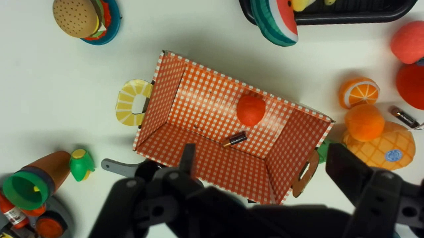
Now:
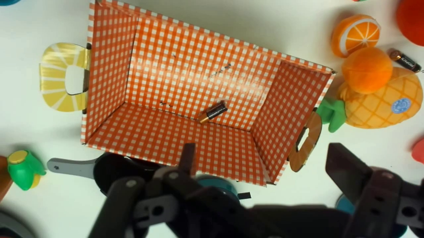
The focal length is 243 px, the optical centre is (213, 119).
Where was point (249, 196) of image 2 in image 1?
hidden
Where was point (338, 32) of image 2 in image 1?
[343, 89]
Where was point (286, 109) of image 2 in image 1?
[295, 145]
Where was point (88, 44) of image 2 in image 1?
[152, 81]
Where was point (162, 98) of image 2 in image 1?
[195, 123]
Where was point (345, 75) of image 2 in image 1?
[347, 124]
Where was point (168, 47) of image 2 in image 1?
[206, 84]
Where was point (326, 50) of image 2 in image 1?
[335, 101]
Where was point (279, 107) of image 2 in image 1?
[290, 142]
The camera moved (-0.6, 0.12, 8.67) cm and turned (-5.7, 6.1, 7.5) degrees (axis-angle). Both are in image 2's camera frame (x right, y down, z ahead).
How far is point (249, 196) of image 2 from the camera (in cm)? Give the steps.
In image 1: hidden, so can't triangulate
Estimated depth ≈ 49.8 cm
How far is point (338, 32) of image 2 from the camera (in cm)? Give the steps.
In image 1: (343, 89)
Lens distortion: small
With the camera's turn undone = (343, 89) rotated by (5.7, -6.1, -7.5) degrees = (307, 51)
Parallax in x = 307 − 338 = -31 px
Pixels from centre = 307 − 213 = 94 px
Depth = (focal length × move right − pixels from centre × move ahead) / parallax = (243 × (-0.6) − 94 × 8.67) / (-31) = (-145.8 − 814.98) / (-31) = -960.78 / (-31) = 31.0 cm
